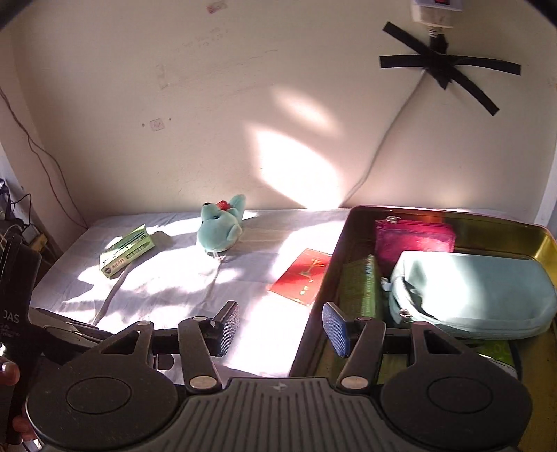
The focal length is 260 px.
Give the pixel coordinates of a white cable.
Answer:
(382,142)

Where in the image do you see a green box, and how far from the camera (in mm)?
(127, 250), 433 mm

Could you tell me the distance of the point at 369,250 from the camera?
1.032 feet

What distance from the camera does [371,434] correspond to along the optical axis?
1.51 inches

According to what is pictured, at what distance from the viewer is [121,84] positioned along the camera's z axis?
1.238 ft

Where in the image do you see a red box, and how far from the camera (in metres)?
(303, 274), 0.316 metres

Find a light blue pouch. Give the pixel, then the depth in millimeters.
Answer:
(477, 295), 206 millimeters

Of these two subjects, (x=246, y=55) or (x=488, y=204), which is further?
(x=488, y=204)

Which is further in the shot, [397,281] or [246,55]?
[246,55]

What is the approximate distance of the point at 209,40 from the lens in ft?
0.993

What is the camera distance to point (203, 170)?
485mm

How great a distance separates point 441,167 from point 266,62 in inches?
12.62

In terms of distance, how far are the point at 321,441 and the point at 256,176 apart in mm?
460

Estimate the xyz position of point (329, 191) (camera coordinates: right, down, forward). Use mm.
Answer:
(83, -90, 446)

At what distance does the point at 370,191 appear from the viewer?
42.4 cm

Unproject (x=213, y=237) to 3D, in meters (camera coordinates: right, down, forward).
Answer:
(-0.108, -0.007, 0.393)

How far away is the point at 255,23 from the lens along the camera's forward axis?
0.274m

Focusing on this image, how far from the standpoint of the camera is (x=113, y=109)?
16.60 inches

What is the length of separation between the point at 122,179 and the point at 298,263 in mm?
524

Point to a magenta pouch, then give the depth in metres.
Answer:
(414,236), 0.269 metres

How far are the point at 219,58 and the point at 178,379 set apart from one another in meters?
0.452

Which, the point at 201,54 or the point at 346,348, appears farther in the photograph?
the point at 201,54

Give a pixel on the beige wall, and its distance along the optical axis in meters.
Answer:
(243,104), 0.374 meters
